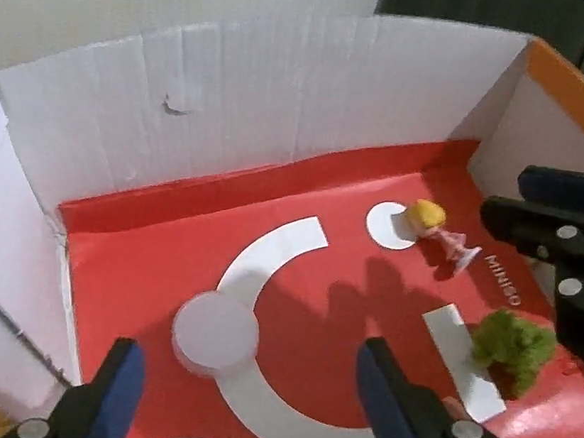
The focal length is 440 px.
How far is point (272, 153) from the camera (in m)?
0.222
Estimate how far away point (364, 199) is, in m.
0.249
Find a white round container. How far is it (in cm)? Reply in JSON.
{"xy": [213, 333], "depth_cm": 18.7}
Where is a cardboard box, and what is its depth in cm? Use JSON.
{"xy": [179, 110], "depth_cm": 18.5}
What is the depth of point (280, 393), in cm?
18.4
